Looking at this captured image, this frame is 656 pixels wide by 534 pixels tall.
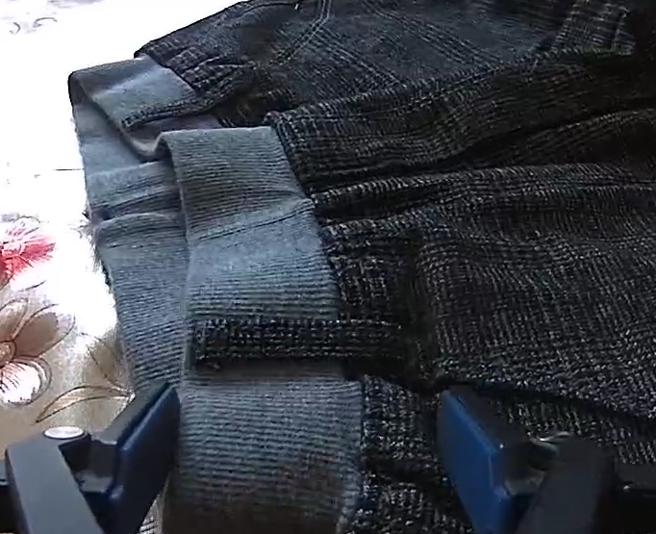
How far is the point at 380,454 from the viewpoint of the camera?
0.487ft

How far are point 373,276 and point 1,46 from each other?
30.8cm

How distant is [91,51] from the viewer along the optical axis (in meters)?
0.364

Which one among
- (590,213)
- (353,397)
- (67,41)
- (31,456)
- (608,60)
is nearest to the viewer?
(31,456)

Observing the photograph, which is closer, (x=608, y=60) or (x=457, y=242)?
(x=457, y=242)

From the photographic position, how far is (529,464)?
101 mm

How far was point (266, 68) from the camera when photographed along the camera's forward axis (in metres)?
0.318

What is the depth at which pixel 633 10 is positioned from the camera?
0.286 metres

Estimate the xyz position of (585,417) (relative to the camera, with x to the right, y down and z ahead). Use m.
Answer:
(0.061, 0.036, 0.161)

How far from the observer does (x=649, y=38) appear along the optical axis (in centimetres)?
28.2

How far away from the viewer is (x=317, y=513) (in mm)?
141

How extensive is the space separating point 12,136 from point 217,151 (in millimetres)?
114

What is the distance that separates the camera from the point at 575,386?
16.7 cm

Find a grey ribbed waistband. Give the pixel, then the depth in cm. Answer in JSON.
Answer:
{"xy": [245, 226], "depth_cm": 21.7}

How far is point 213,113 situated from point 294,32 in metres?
0.086

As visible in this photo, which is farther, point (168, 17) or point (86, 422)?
point (168, 17)

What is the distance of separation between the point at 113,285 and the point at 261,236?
0.046 m

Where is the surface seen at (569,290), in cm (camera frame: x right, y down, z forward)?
(6.7, 0.7, 19.1)
